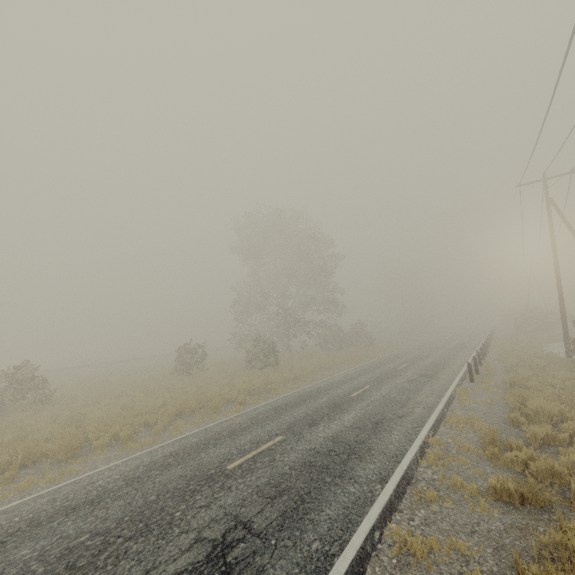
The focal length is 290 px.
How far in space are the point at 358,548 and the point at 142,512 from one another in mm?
4156

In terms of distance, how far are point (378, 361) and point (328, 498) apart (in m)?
19.2

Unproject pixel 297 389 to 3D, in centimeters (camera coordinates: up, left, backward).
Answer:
(-594, -60, -1673)

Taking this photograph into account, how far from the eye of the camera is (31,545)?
5.00 metres

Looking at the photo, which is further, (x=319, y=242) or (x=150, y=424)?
(x=319, y=242)

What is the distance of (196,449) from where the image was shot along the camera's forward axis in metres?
8.63

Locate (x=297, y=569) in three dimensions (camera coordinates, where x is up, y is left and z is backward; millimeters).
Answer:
(-4064, -149, -4148)

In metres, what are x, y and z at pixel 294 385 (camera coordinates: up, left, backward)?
(-6.14, -0.42, -17.95)

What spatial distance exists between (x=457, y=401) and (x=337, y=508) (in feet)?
29.2

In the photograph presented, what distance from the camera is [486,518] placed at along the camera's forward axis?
5.10 m

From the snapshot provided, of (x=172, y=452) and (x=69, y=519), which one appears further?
(x=172, y=452)

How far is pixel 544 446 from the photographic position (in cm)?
751

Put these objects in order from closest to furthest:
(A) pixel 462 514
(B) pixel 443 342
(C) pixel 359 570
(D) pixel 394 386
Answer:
(C) pixel 359 570 → (A) pixel 462 514 → (D) pixel 394 386 → (B) pixel 443 342

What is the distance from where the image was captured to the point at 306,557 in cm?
434

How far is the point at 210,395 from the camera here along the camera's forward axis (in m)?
16.1

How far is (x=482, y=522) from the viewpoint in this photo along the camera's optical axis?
502 cm

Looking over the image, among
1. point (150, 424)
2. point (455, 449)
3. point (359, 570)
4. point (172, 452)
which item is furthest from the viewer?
point (150, 424)

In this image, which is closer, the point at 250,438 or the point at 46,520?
the point at 46,520

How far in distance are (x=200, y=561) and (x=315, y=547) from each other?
1770mm

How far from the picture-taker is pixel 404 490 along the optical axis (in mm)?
6043

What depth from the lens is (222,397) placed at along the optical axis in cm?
1538

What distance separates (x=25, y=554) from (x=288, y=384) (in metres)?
14.5

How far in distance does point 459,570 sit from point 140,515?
5.52 metres
